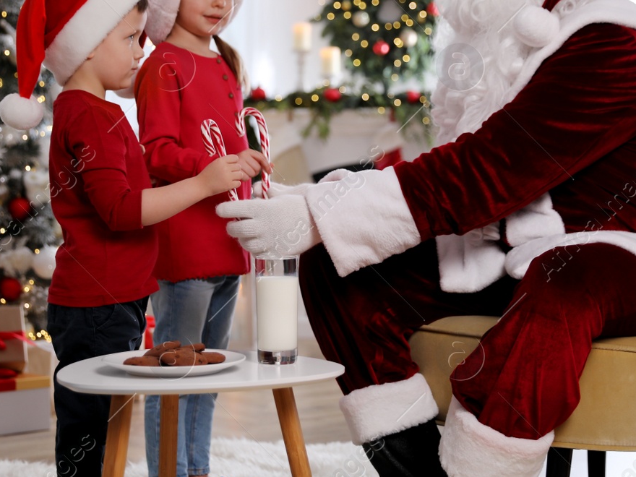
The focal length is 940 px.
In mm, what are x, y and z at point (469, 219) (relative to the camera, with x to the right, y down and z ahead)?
(264, -34, 1633)

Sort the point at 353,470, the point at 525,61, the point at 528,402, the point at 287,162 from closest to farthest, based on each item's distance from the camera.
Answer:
the point at 528,402, the point at 525,61, the point at 353,470, the point at 287,162

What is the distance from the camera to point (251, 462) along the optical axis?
239 cm

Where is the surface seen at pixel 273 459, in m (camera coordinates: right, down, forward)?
(-0.11, 0.56, 2.41)

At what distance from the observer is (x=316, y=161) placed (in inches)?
202

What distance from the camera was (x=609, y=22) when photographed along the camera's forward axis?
66.0 inches

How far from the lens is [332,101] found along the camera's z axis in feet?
16.6

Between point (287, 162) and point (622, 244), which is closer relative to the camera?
point (622, 244)

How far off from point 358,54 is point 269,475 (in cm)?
368

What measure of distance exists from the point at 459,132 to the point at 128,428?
0.92 m

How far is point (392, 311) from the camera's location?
1772 mm

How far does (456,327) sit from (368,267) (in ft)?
0.78

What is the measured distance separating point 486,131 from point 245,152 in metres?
0.43

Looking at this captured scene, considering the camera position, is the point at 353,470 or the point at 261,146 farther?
the point at 353,470

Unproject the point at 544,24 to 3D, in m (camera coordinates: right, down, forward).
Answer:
(0.42, -0.39, 1.71)

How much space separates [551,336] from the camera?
1458mm

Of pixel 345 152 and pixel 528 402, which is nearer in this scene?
pixel 528 402

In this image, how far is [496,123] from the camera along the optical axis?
65.4 inches

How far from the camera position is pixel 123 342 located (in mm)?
1677

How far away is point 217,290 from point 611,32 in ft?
3.15

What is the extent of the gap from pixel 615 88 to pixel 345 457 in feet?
4.01

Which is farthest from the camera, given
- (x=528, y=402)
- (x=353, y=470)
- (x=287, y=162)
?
(x=287, y=162)

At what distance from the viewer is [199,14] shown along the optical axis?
1.99 meters
